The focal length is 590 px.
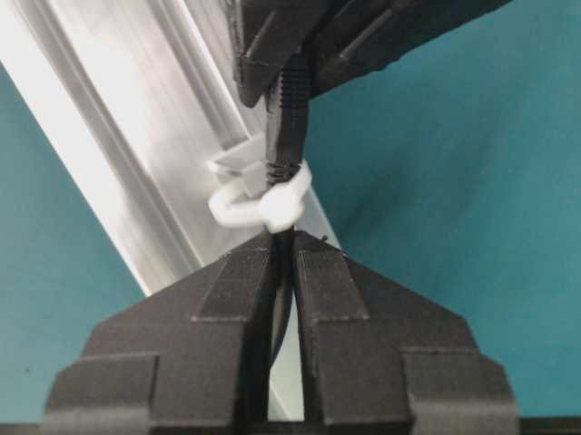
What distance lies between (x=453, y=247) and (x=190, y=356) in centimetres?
17.4

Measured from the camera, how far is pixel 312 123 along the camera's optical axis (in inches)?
8.38

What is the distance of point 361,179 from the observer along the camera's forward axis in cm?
22.2

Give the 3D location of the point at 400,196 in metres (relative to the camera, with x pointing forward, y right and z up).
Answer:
(0.227, 0.044, 0.011)

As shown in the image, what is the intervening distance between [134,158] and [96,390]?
3.39 inches

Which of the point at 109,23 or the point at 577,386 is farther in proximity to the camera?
the point at 577,386

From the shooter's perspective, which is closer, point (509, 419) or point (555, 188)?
point (509, 419)

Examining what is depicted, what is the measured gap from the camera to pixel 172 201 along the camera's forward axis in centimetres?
15.9

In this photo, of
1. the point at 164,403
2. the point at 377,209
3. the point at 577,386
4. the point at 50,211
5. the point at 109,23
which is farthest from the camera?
the point at 577,386

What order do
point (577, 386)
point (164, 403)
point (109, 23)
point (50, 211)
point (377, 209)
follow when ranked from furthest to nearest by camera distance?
1. point (577, 386)
2. point (377, 209)
3. point (50, 211)
4. point (109, 23)
5. point (164, 403)

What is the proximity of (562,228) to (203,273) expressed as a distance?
0.184 meters

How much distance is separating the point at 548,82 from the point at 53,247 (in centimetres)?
19.4

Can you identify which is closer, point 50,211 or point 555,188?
point 50,211

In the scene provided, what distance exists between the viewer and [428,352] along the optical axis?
8.3cm

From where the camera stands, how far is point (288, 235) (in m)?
0.137

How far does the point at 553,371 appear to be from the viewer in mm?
261

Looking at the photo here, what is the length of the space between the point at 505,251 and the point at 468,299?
0.025 meters

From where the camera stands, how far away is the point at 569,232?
0.246m

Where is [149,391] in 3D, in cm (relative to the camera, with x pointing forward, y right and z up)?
(7.9, -1.8, -2.2)

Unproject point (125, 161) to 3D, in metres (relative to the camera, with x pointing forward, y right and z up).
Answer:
(0.154, -0.042, 0.017)

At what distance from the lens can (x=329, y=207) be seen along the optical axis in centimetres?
22.2

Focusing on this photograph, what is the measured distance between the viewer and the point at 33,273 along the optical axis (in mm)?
202
